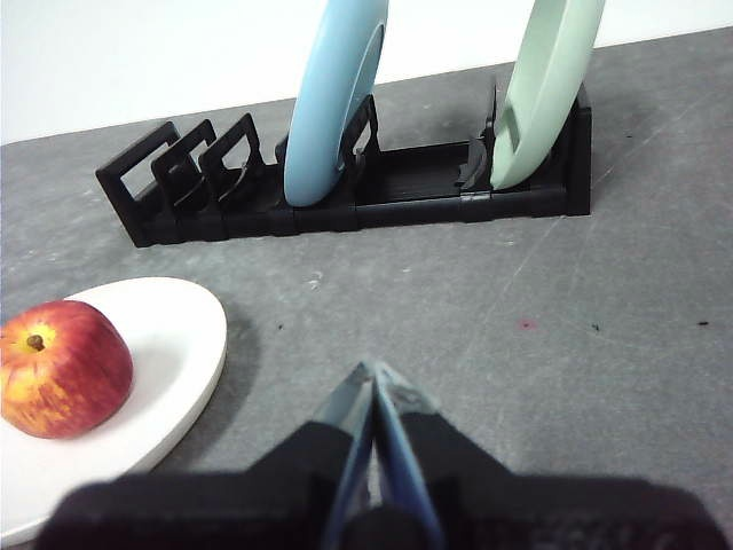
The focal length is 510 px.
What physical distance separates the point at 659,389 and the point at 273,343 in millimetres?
222

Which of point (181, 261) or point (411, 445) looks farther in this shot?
point (181, 261)

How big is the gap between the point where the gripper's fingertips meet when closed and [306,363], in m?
0.189

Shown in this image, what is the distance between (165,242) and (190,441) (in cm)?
24.8

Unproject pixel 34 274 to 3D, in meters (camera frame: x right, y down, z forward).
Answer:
(-0.321, 0.001, 0.489)

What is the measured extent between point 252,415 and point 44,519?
105 millimetres

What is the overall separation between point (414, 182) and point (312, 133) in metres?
0.142

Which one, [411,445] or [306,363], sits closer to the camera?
[411,445]

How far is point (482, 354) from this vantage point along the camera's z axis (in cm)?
28.9

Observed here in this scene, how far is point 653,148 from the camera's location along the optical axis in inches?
17.07

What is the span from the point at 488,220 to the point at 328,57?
0.169 meters

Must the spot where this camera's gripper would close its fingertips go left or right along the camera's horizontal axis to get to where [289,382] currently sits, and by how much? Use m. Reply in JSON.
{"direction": "left", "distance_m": 0.051}

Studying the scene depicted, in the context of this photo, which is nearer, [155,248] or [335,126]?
[335,126]

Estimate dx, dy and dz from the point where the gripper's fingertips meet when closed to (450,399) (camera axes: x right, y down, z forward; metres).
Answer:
(0.039, 0.040, 0.135)

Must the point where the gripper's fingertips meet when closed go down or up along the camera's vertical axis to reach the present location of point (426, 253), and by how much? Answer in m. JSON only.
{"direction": "up", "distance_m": 0.040}

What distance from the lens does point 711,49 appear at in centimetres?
58.6

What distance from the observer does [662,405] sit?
24.1cm

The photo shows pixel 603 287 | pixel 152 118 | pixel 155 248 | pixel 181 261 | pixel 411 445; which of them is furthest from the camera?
pixel 152 118

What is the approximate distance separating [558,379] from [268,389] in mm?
162

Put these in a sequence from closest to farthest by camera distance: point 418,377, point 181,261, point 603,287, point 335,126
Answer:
point 418,377 < point 603,287 < point 335,126 < point 181,261

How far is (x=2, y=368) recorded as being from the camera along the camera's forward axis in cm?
26.3

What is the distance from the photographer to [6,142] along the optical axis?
0.927 metres

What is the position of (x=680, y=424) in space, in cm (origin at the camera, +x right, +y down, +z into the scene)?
(13.6, 6.8, 23.2)

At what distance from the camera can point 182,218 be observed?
470 millimetres

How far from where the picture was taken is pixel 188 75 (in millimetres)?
799

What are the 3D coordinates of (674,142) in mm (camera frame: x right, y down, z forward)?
(250, -110, 435)

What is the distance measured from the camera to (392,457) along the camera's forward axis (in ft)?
0.323
